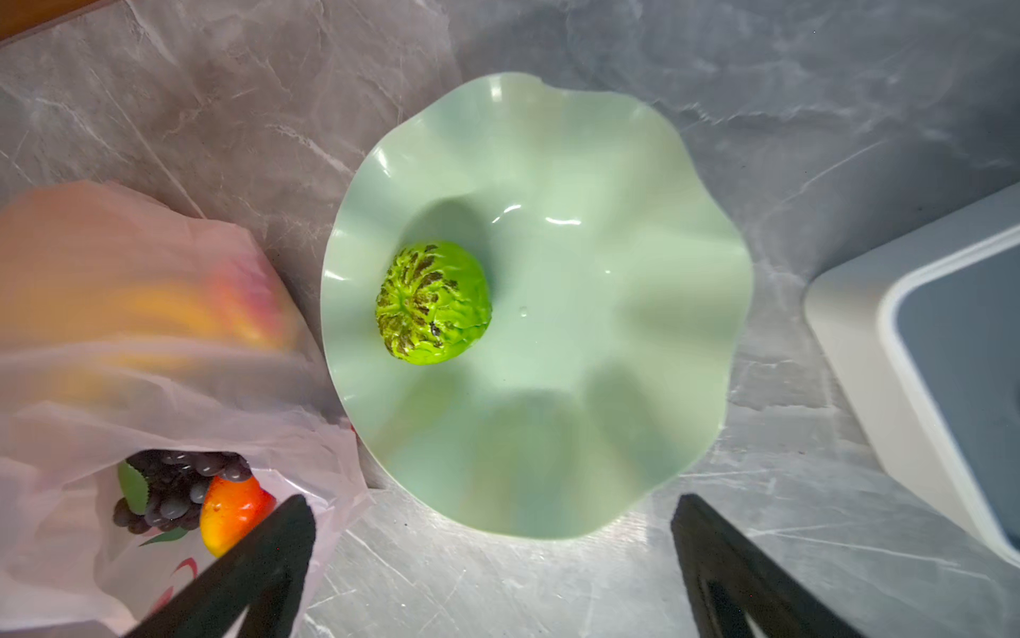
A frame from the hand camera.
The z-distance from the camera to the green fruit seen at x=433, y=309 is seven inches.
